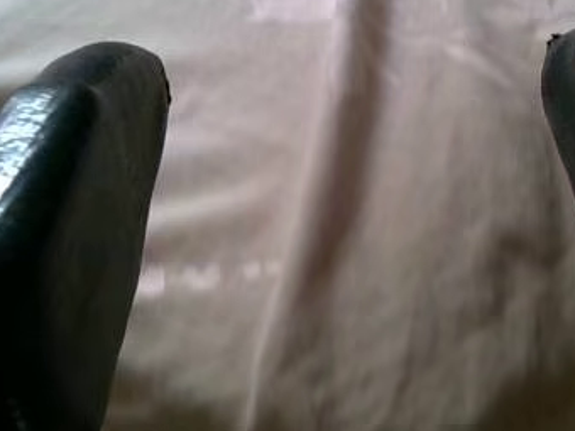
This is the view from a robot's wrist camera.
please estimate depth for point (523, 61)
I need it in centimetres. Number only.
24.3
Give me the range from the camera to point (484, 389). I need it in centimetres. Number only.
19.1
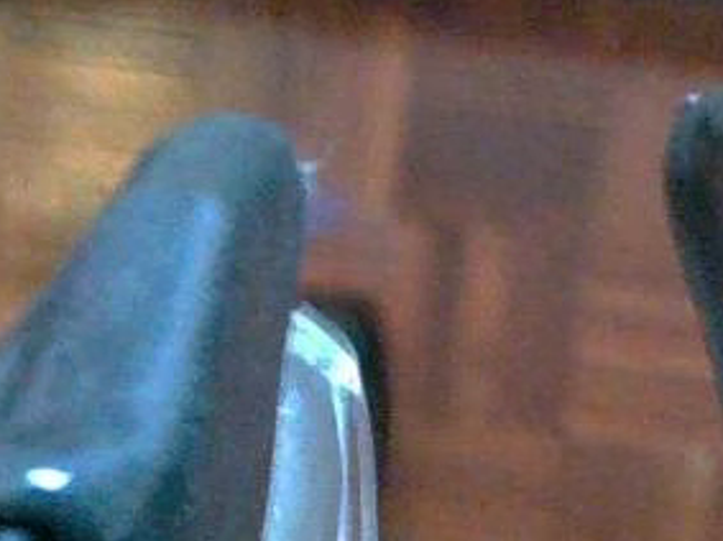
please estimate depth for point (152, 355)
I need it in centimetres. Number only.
6.3
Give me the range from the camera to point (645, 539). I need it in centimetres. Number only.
71.8
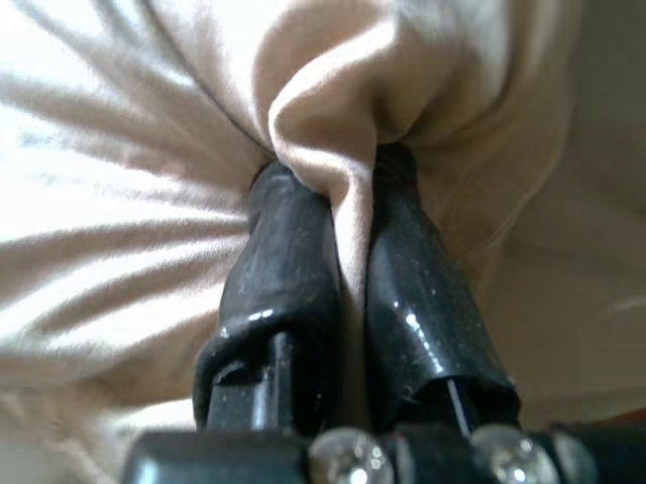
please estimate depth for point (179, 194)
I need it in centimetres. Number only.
8.6
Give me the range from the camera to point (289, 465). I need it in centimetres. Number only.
5.1
